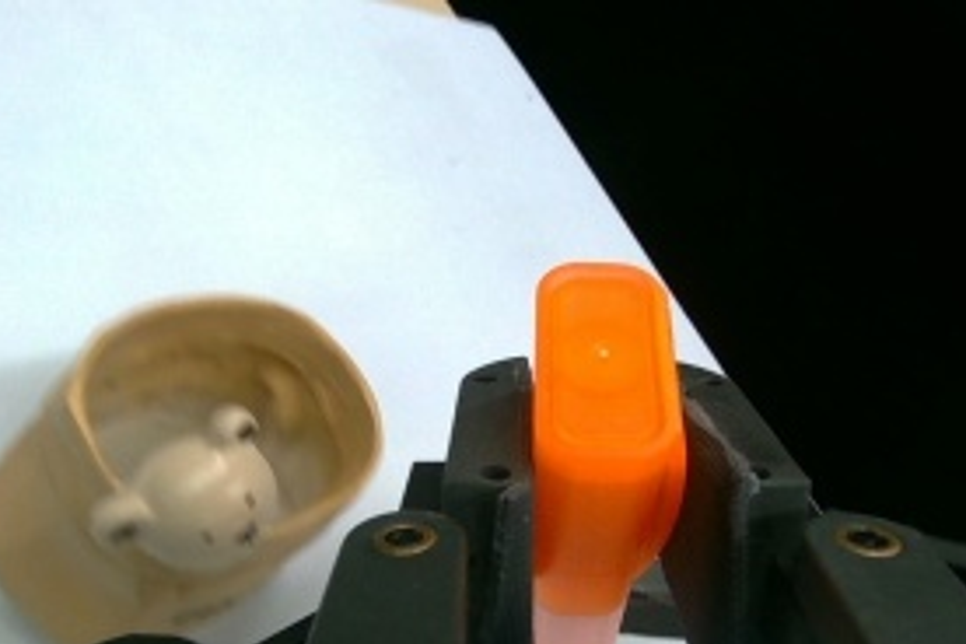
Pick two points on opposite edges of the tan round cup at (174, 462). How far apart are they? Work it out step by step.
True size: about 10.2 cm
Opposite edges: (18, 604), (322, 329)
Size in pixels = sqrt((322 - 18)^2 + (604 - 329)^2) = 410 px
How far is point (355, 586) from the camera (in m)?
0.068
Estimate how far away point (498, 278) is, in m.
0.403
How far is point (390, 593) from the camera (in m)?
0.067
